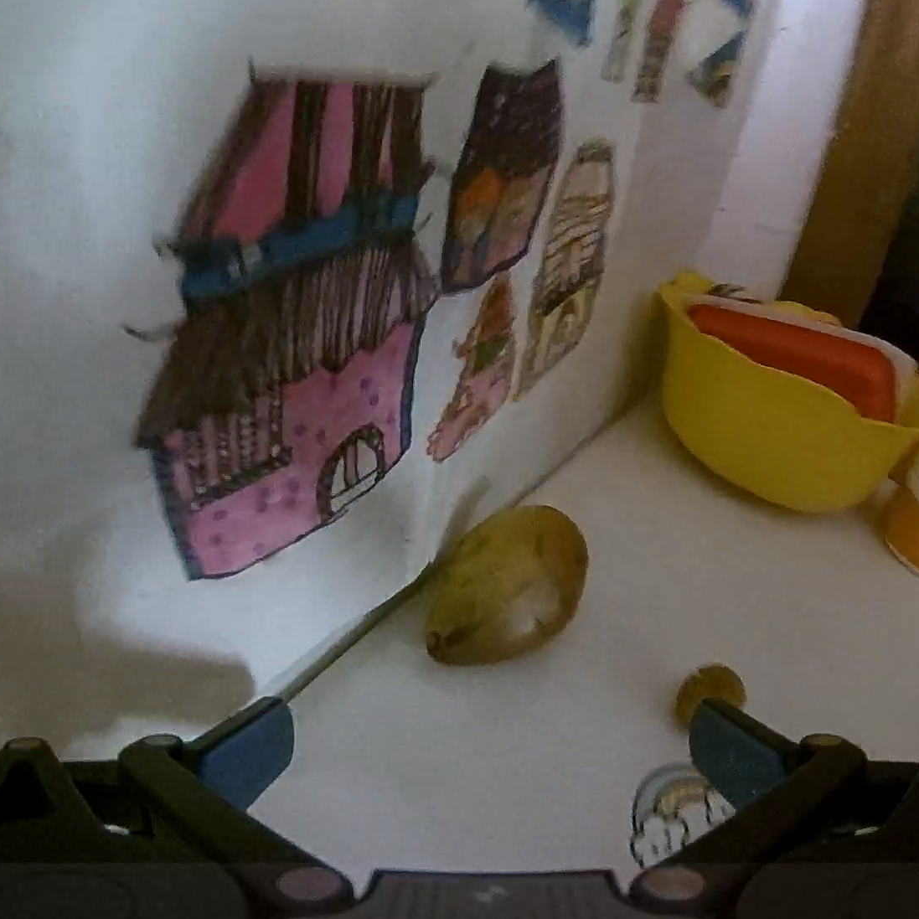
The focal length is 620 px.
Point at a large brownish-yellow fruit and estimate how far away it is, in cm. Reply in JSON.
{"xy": [511, 590], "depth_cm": 21.1}
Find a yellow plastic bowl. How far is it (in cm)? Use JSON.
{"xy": [771, 431], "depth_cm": 31.5}
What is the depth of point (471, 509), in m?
0.244
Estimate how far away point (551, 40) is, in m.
0.123
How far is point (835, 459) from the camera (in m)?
0.311
